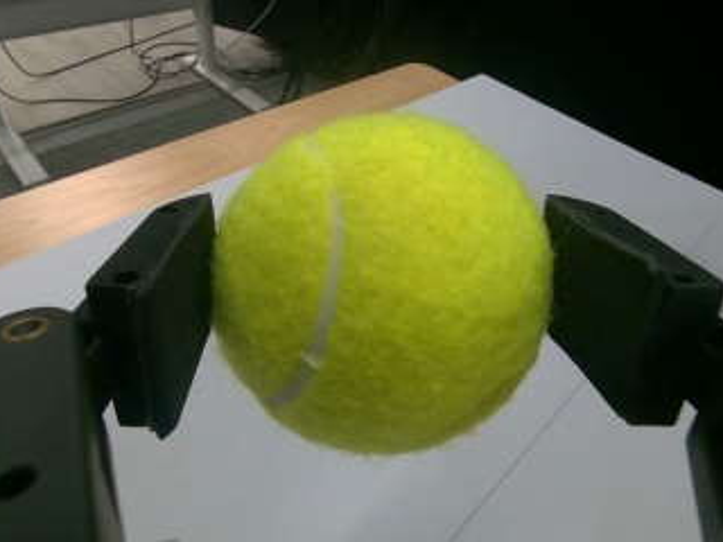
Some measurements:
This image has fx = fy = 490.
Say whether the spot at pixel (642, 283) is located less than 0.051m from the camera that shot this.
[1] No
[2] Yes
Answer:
[1]
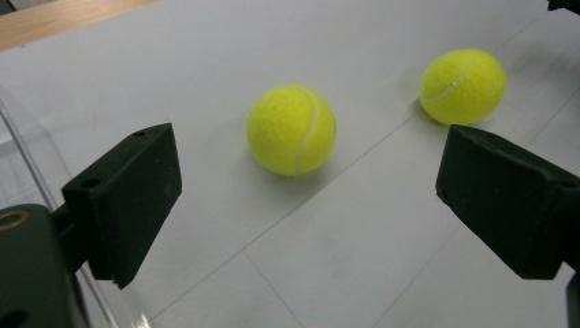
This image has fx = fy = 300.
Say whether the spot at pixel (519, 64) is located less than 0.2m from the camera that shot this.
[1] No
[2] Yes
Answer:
[1]
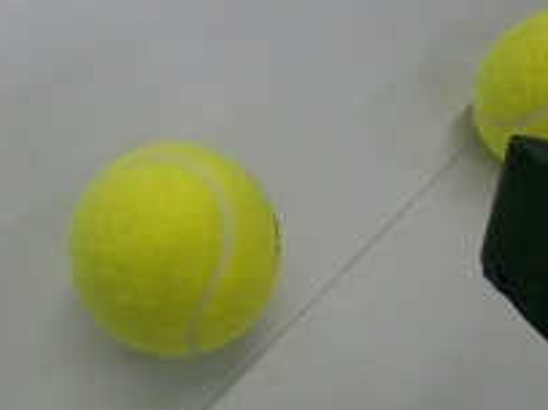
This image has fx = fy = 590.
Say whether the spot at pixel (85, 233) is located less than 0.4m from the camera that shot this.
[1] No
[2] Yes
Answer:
[2]
